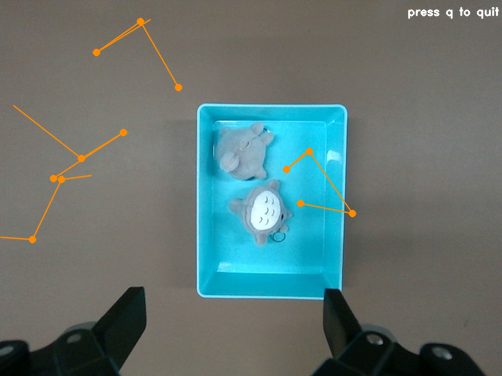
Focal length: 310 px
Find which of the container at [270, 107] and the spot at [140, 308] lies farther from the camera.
the container at [270, 107]
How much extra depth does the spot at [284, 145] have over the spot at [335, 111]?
82 mm
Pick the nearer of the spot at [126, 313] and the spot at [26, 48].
the spot at [126, 313]
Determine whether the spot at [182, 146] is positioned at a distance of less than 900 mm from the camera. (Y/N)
Y
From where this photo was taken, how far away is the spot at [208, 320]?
608 mm
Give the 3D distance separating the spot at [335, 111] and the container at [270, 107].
112 mm
